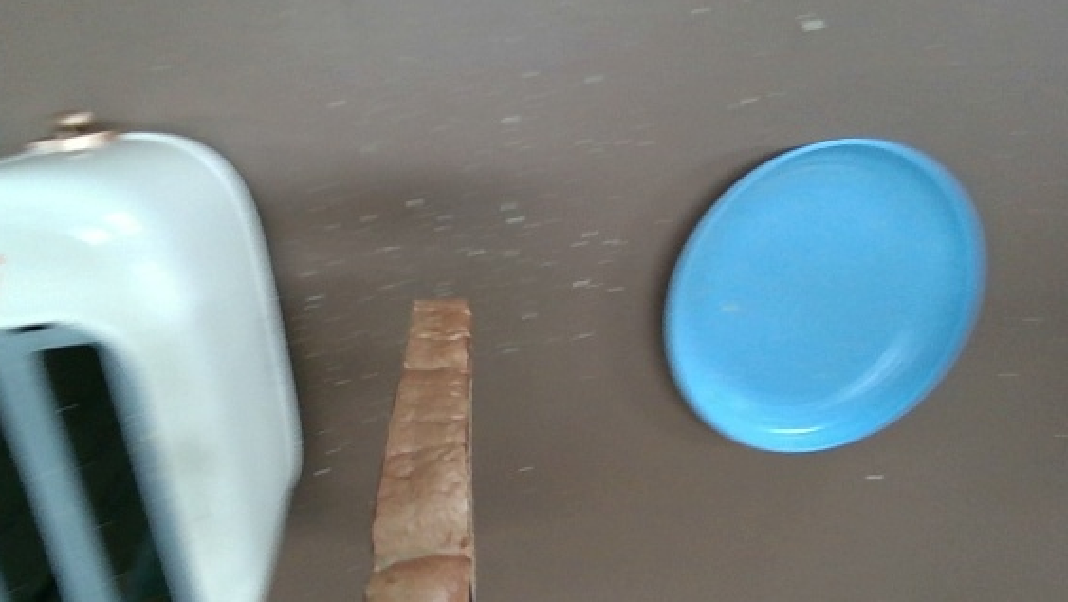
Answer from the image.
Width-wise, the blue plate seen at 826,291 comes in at 0.200m.
